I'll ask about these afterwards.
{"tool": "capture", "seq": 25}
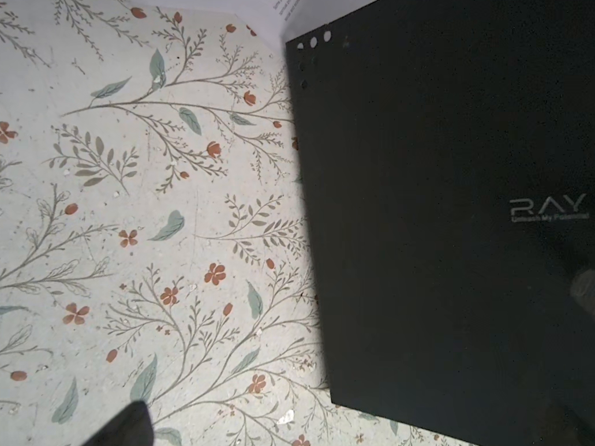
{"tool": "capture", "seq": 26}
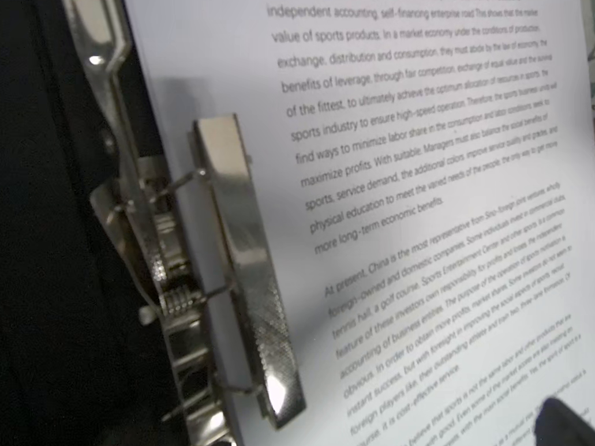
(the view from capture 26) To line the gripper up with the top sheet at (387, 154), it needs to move 17 millimeters to the right.
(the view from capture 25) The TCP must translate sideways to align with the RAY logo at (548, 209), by 121 millimeters to the right.
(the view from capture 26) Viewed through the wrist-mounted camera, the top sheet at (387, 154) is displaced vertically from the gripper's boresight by 41 millimeters up.
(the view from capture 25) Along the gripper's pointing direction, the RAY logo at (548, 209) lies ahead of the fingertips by 134 millimeters.
